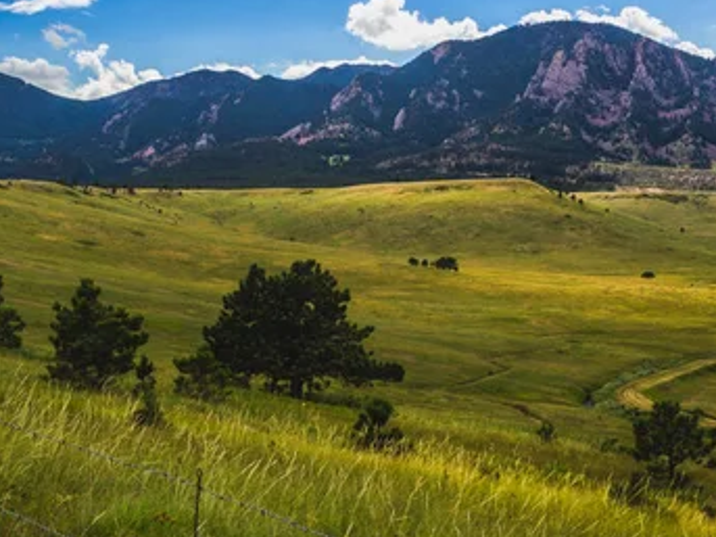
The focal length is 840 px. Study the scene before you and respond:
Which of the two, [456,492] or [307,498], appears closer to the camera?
[307,498]

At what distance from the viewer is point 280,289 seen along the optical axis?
5745cm

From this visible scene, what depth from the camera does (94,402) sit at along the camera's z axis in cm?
1612

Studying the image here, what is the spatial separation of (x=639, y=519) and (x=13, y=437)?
706cm

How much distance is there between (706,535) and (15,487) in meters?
7.37

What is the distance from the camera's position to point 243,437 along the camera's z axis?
42.2 ft

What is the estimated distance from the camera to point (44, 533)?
21.7ft

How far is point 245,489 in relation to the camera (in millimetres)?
8296

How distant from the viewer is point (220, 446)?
11.1 metres

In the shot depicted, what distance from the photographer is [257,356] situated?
55119mm

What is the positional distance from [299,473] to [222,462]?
2.96 ft

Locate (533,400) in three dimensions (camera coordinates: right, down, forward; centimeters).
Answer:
(1622, 1220, 7822)

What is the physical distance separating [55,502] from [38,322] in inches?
2840

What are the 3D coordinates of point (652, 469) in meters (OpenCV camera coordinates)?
(12.90, 8.80, 37.08)

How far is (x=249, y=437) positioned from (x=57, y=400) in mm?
3808

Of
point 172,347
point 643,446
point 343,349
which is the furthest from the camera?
point 172,347

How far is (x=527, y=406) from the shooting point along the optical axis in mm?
72525

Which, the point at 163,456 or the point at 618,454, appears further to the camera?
the point at 618,454

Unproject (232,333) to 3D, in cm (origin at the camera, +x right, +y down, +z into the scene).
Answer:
(-836, 434, 5629)

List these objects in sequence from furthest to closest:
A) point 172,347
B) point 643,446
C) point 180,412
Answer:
point 172,347 → point 643,446 → point 180,412

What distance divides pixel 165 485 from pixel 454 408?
59189mm

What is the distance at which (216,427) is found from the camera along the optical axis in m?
14.4
